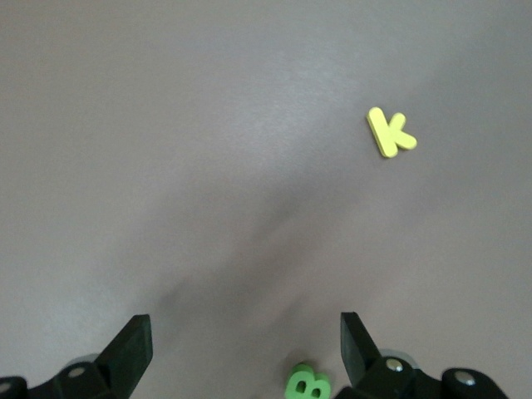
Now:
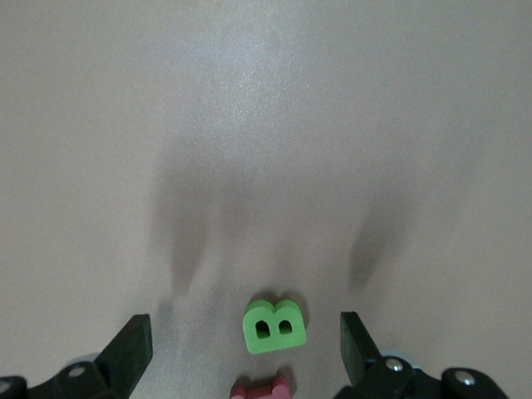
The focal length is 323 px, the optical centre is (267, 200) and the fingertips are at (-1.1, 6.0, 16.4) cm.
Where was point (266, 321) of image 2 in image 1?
[306, 382]
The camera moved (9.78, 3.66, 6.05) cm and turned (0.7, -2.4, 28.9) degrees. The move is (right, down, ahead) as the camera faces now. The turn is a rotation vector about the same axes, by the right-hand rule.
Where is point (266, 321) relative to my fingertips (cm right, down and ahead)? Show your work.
In image 1: (306, 382)
Lens distortion: small
Without the rotation = (306, 382) rotated by (-0.7, 2.4, -28.9) degrees = (405, 343)
Disparity in x = 405 - 266 = 139 px
Pixels from centre = 405 - 267 = 138 px
Depth = (focal length * move right - pixels from centre * move ahead) / disparity = (323 * 9.78 - 138 * 6.05) / 139 = (3158.94 - 834.9) / 139 = 2324.04 / 139 = 16.7 cm
Right of the camera = (x - centre x) * depth / focal length = (266 - 267) * 16.7 / 323 = -0.1 cm
Down from the camera = (y - centre y) * depth / focal length = (321 - 200) * 16.7 / 323 = 6.3 cm
From the fingertips = (right, down, depth) - fingertips = (-0.1, 6.3, 16.7) - (-1.1, 6.0, 16.4) = (1.0, 0.3, 0.3) cm
Between the fingers? yes
